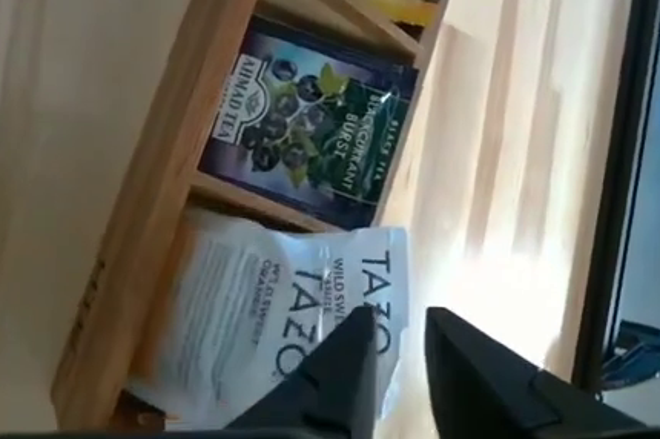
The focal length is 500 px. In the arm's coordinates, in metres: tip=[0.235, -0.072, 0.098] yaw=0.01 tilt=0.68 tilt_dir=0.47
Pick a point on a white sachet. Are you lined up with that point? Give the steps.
White sachet: at (260, 301)
Where the gripper would land if it went straight down: (296, 290)
Offset right in the image ~ -0.010 m
Offset up in the image ~ -0.003 m
Image right, in the arm's axes = (cos(yaw), sin(yaw)) = (cos(0.01), sin(0.01)) = (1.000, 0.010)
Image up, in the arm's axes = (-sin(yaw), cos(yaw)) = (-0.010, 1.000)
Move = offset right * image right + offset up * image up = -0.010 * (1.000, 0.010) + (-0.003) * (-0.010, 1.000) = (-0.010, -0.003) m
Goal = tip + move = (0.235, -0.072) + (-0.010, -0.003) = (0.225, -0.075) m
Distance to move = sqrt((-0.010)**2 + (-0.003)**2) = 0.010 m
Lined up (within 0.02 m)? 0.010 < 0.02, so yes
